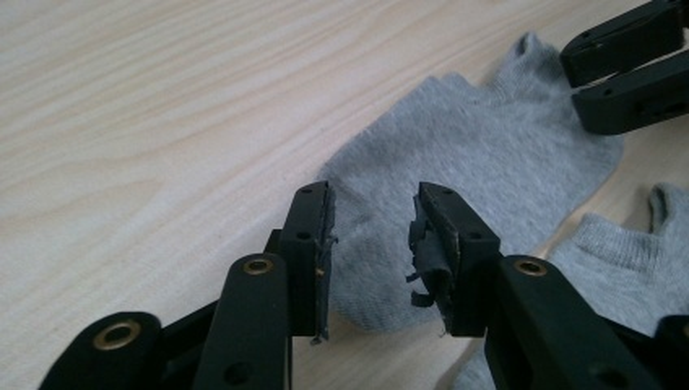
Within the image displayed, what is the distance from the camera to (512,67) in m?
0.171

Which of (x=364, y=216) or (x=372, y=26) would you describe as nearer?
(x=364, y=216)

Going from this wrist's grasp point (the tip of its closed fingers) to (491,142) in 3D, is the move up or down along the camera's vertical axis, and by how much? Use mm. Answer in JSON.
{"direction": "up", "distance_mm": 25}

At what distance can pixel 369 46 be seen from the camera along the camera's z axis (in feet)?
0.587

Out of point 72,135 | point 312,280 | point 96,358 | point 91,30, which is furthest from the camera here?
point 91,30

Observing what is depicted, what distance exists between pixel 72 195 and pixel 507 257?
14.7cm

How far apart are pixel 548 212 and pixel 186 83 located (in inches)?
6.48

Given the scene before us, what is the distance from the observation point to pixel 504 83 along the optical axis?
0.548 ft

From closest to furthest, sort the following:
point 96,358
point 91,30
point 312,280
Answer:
1. point 96,358
2. point 312,280
3. point 91,30

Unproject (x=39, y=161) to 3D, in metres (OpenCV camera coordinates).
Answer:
(-0.117, -0.013, 0.135)

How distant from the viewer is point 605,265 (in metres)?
0.132

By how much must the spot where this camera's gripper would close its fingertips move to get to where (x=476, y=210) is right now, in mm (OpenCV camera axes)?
(38, 4, 17)

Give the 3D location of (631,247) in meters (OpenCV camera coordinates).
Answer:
(0.107, 0.020, 0.130)

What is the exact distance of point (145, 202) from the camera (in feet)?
0.430

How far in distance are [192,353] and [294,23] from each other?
16.8 cm

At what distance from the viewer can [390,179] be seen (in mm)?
129

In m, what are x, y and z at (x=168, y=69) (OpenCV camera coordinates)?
(-0.081, -0.058, 0.161)

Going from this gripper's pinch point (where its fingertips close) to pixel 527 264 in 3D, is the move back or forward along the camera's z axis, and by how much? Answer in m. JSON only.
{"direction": "back", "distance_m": 0.041}

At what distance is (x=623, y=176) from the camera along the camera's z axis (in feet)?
0.510

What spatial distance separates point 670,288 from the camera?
0.418 feet

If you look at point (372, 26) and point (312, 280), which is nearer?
point (312, 280)

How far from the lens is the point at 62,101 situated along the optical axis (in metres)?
0.148

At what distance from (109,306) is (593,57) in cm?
21.2

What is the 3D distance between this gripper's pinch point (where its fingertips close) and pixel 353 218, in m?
0.011

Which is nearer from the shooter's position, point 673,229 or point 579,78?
point 673,229

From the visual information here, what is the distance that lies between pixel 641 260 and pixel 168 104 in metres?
0.197

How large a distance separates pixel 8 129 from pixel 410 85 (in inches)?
6.70
